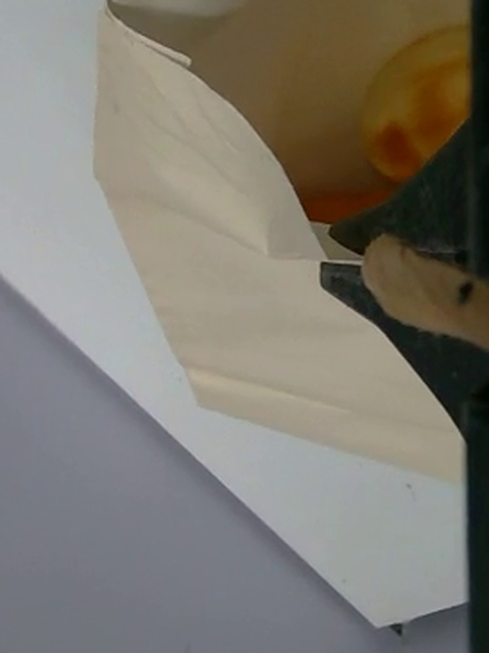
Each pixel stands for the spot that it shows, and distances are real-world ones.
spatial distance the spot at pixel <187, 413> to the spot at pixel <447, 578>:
24.8 centimeters
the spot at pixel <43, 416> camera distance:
51.2 centimeters
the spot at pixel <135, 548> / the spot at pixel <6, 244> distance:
23.3 centimeters
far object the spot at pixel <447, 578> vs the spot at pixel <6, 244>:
The spot at pixel <447, 578>
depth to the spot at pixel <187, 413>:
55.3 centimeters
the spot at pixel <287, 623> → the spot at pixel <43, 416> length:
25.6 centimeters
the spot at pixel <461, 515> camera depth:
54.0 centimeters
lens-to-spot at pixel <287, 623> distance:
58.9 centimeters
